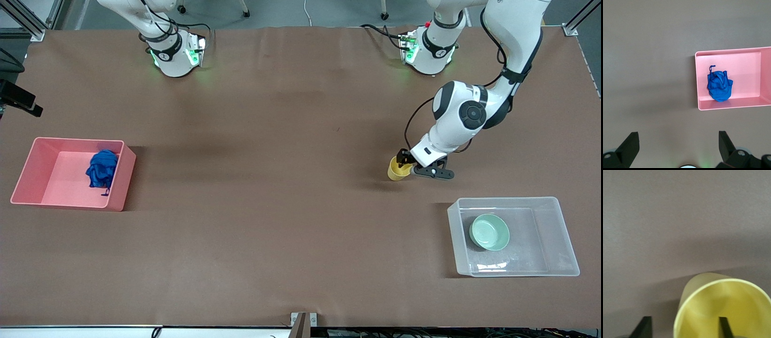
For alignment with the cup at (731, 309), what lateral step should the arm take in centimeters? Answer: 5 cm to the right.
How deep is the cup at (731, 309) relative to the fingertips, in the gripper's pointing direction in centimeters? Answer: 4 cm.
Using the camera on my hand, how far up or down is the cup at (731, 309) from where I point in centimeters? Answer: 1 cm up.
